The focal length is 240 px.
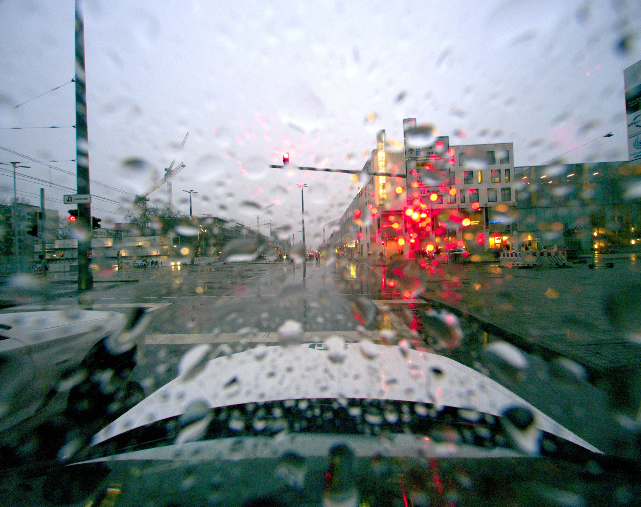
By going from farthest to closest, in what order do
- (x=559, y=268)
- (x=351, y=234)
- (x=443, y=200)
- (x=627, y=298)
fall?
(x=351, y=234) → (x=443, y=200) → (x=559, y=268) → (x=627, y=298)

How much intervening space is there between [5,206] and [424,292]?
651 inches

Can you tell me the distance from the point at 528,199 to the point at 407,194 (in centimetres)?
5275

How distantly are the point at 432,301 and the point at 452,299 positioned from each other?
20.8 inches

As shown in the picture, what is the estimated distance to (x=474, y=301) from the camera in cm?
657

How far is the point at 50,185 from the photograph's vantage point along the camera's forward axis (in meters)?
10.2

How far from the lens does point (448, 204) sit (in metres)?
45.3

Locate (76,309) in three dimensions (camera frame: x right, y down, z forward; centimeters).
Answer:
(-261, 59, 252)

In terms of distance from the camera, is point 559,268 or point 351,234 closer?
point 559,268

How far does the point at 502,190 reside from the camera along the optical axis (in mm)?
44912

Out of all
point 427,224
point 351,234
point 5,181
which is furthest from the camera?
point 351,234

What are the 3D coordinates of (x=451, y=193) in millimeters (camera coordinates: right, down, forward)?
(5821, -2669, 11049)

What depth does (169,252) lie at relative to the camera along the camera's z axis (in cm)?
6706

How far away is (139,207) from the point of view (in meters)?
12.0

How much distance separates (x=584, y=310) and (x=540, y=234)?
51.1 ft

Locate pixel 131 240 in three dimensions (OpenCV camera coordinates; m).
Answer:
(-54.29, -3.24, 67.29)

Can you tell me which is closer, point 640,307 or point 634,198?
point 640,307

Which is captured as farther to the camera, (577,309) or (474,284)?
(474,284)

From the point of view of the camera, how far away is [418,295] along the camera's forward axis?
815cm

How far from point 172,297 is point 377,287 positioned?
4057cm

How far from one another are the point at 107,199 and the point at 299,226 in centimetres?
2991

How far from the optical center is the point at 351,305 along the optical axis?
185ft

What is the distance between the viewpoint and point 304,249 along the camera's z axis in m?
46.7
